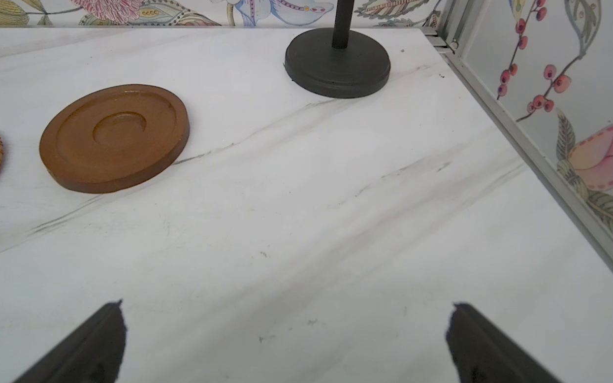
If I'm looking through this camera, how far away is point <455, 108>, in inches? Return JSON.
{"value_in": 12.6}
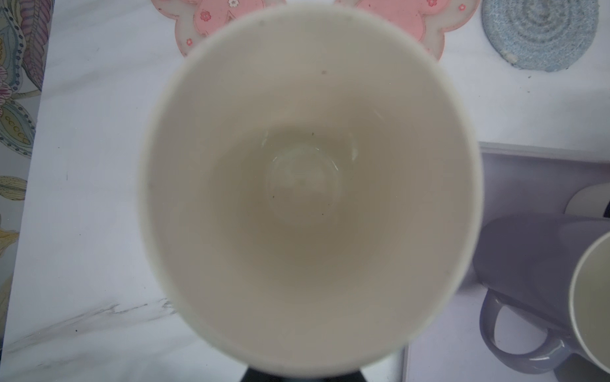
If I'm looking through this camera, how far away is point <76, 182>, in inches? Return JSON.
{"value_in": 9.1}
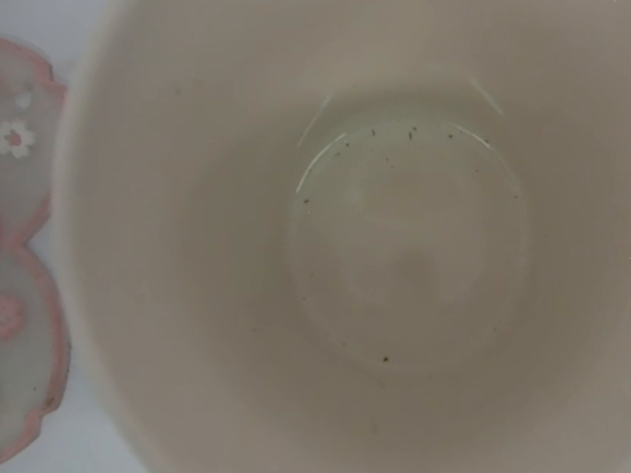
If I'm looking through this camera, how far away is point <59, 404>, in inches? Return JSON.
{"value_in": 6.4}
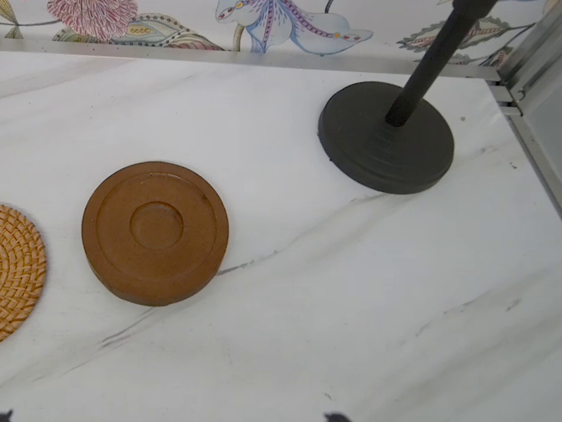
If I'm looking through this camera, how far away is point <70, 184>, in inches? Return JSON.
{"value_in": 11.1}
